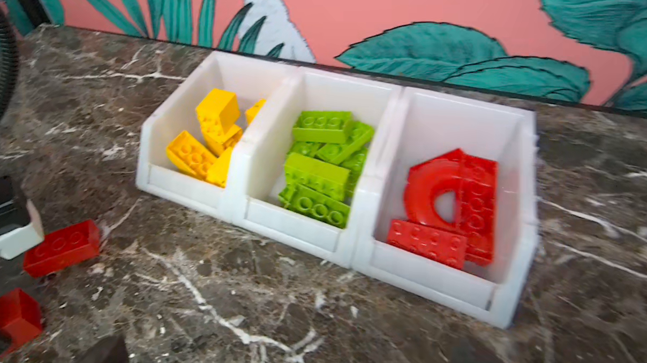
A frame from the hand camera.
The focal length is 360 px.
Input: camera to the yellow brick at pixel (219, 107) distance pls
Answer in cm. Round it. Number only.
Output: 41
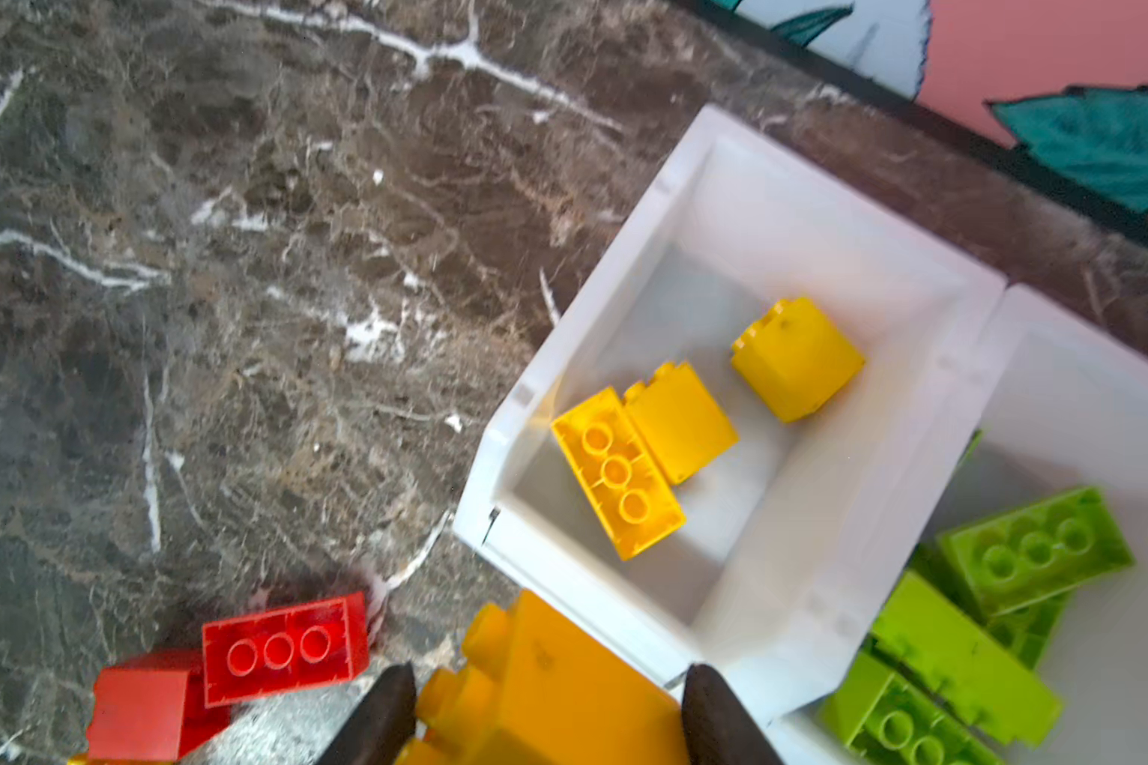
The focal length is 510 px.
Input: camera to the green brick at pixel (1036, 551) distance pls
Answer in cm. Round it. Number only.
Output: 20
